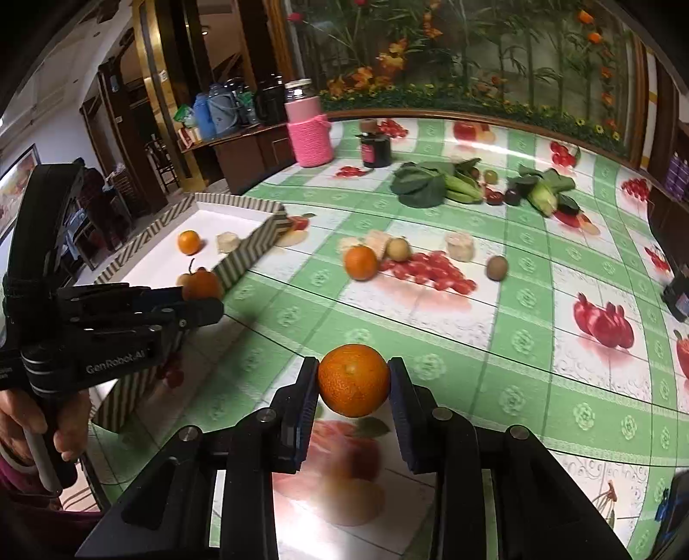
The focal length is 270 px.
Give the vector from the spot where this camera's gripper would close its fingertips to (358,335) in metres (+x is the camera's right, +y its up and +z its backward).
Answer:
(0.005, 0.006, -0.077)

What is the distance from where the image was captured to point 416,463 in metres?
0.061

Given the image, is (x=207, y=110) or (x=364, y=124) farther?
(x=207, y=110)

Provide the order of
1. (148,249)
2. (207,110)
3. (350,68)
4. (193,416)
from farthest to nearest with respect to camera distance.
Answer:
(207,110) > (350,68) > (148,249) > (193,416)

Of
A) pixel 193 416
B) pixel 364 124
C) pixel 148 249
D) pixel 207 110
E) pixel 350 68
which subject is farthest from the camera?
pixel 207 110

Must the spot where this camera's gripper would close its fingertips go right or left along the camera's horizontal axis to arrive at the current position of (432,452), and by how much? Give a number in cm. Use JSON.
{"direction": "right", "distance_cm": 2.2}

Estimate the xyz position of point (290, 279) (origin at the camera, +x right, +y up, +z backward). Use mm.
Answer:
(-62, 17, -263)

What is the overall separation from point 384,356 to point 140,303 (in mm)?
186

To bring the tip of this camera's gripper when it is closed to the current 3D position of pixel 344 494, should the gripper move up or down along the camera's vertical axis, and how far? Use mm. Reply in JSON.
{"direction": "down", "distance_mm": 82}

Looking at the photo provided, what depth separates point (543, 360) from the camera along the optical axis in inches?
6.42

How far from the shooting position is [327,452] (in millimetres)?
146

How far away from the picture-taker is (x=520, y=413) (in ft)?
0.463

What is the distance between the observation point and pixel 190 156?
1598 mm

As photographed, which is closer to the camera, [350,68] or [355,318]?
[355,318]

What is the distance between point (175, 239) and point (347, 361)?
390 millimetres

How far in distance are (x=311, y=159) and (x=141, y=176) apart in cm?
362.1

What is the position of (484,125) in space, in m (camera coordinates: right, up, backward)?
(0.264, 0.341, -0.396)

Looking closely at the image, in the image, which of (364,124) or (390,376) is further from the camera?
(364,124)

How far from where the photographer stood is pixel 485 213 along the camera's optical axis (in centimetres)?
30.0

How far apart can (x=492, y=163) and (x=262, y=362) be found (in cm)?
51.0

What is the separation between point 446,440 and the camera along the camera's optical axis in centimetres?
6.3

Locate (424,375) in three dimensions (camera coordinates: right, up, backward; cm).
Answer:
(5.1, -5.5, -17.5)

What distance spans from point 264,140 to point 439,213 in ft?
4.443

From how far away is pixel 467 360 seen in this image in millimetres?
177

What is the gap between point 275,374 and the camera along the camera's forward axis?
0.624 ft

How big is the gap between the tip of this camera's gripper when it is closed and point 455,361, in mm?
90

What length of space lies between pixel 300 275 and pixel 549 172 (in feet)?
1.327
